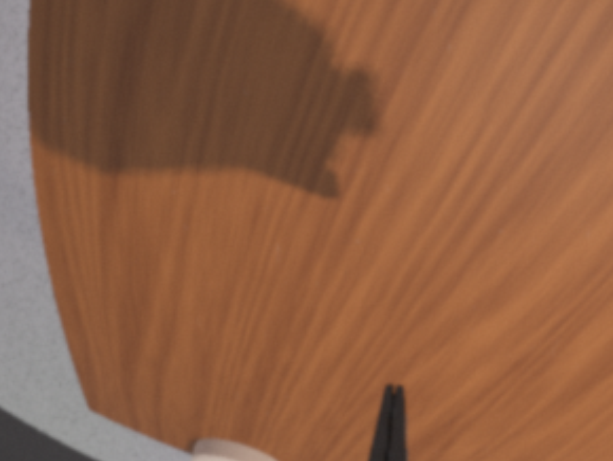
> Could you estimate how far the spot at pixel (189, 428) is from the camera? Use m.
~0.397 metres.
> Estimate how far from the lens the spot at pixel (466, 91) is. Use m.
~0.156 metres.
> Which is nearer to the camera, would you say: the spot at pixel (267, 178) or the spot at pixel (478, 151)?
The spot at pixel (478, 151).
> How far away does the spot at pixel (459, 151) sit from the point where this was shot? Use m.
~0.171 metres.
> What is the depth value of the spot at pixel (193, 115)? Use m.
~0.192 metres.
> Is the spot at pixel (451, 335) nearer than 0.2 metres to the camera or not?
No.
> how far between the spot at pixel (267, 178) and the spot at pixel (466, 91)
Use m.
~0.090 metres.
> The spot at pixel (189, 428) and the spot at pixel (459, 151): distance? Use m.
~0.349 metres.
